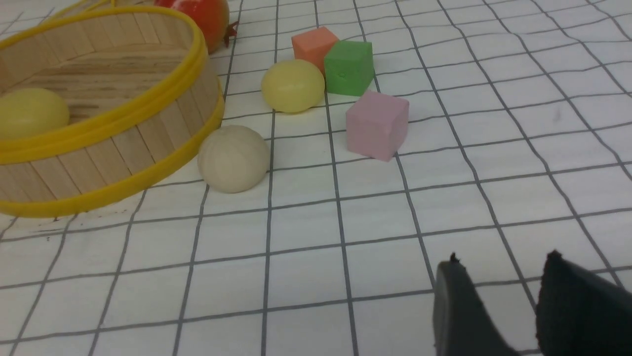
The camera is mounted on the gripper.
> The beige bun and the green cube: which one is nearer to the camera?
the beige bun
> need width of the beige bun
about 5.0 centimetres
